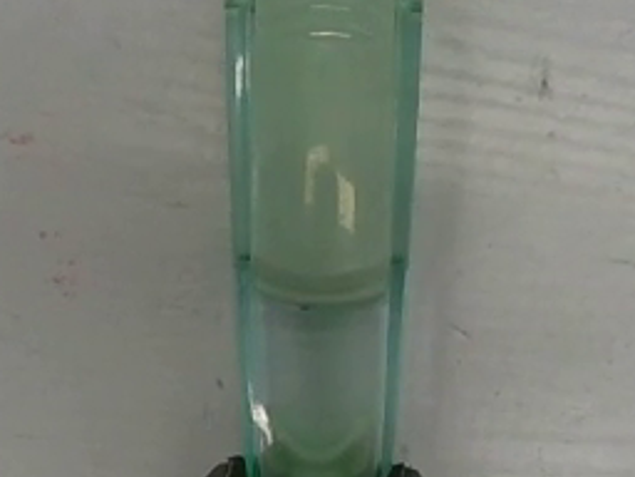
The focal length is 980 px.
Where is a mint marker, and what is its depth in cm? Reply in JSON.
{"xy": [323, 3], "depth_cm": 12.8}
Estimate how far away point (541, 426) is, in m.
0.150
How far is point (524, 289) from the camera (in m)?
0.147
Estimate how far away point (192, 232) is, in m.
0.145
